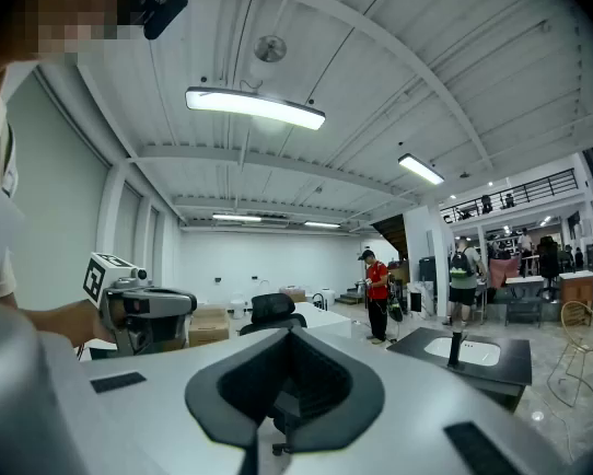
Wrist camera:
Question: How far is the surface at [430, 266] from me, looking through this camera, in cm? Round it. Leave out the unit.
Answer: 347

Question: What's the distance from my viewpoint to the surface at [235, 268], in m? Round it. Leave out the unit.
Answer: 4.93

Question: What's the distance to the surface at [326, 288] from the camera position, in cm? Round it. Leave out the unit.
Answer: 577

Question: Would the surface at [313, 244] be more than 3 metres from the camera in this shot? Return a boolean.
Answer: true

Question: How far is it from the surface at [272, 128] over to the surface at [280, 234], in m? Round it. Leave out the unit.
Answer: 3.95

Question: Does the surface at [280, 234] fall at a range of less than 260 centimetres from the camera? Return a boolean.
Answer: false

